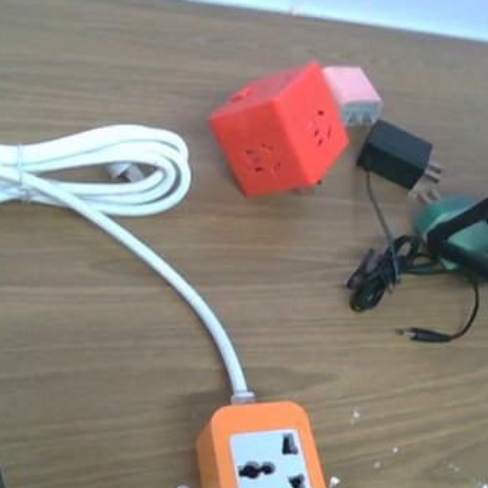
1. Is the plug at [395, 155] less than 80mm wide from edge to edge?
Yep
2. Please say which way the plug must be moved horizontally for it to be centred in this photo.
left
